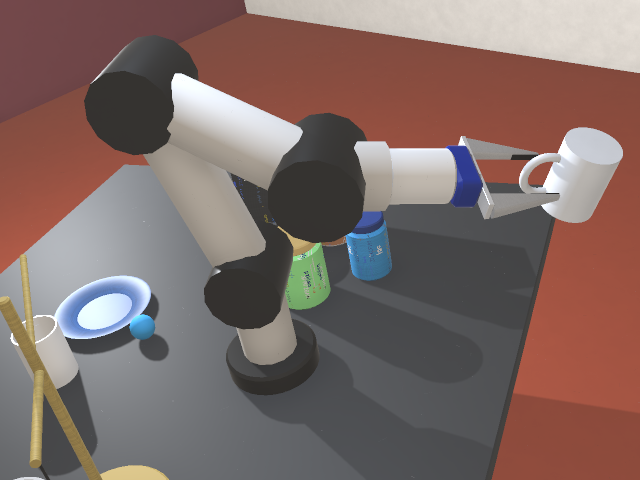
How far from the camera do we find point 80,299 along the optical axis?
4.253 feet

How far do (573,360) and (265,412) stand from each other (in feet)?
3.646

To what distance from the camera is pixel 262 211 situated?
1.374m

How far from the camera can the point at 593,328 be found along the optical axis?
6.390 ft

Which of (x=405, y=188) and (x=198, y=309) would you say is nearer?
(x=405, y=188)

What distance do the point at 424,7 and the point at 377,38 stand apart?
34.6 centimetres

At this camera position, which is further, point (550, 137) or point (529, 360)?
point (550, 137)

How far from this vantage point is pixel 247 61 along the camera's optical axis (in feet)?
13.421

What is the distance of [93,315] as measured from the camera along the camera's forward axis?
126.2cm

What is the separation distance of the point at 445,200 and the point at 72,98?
364.6cm

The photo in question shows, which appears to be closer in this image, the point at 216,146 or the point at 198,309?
the point at 216,146

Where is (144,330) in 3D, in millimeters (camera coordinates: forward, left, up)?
(1168, 276, -142)

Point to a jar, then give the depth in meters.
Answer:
[369,247], 1.174 meters

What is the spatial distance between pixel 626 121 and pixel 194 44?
2652 millimetres

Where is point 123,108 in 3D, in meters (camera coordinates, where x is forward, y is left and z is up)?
(0.818, 0.216, 0.145)

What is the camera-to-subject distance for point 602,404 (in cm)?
173.8

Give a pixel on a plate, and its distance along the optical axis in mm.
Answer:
[102,307], 1277 mm

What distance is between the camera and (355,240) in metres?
1.172

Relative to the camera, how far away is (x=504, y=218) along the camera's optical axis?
130.1 cm
